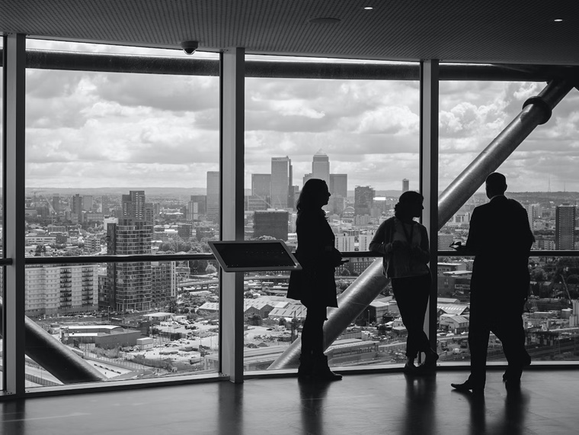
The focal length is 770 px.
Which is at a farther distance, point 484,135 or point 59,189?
point 484,135

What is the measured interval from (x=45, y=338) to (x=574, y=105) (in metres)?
5.61

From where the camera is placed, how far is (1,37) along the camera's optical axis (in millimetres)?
6058

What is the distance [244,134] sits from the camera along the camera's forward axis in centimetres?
689

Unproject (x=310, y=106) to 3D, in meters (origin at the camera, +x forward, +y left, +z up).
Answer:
(7.36, -0.19, 1.05)

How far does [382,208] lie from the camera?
7615mm

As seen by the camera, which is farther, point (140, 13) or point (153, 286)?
point (153, 286)

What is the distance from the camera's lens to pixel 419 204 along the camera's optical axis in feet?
22.9

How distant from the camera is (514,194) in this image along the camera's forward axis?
7.96 meters

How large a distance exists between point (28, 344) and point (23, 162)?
1493 millimetres

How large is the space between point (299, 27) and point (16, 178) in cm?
253

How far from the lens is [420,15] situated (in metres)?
5.61

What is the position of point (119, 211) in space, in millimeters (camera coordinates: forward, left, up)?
(6642, 1479, 57)

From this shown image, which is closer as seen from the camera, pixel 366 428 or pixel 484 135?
pixel 366 428

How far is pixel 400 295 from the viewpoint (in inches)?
277

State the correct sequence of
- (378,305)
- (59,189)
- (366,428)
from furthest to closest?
1. (378,305)
2. (59,189)
3. (366,428)

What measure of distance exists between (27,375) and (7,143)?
1920mm

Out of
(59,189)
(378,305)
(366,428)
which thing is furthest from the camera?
(378,305)

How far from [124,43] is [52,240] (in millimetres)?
1764

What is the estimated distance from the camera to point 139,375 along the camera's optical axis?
6666 mm

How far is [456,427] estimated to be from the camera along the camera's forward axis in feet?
17.8

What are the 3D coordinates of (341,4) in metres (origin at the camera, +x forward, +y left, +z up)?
(5.25, -0.35, 1.43)

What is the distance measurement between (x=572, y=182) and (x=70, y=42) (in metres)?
5.05
